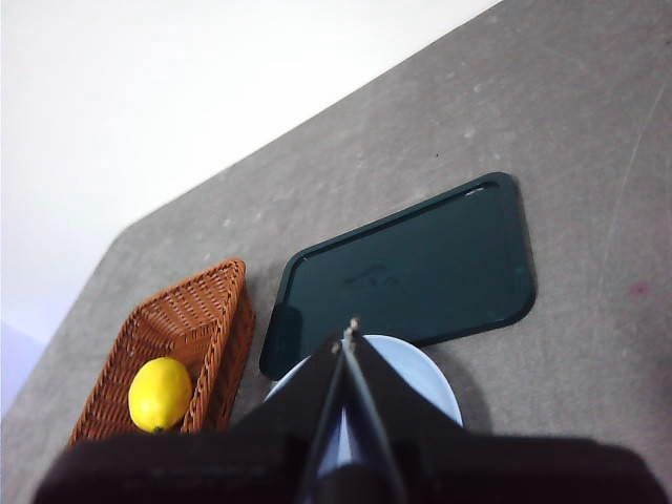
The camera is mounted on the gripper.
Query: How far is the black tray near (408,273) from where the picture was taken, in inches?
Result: 16.8
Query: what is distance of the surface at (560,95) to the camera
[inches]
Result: 18.2
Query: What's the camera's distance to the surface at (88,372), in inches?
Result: 28.3
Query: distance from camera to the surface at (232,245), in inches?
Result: 27.3
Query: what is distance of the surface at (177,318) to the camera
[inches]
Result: 23.0
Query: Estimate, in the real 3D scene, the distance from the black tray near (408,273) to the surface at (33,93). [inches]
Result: 31.9
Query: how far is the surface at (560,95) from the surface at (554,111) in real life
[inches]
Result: 0.9
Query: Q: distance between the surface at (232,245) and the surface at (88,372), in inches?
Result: 11.6
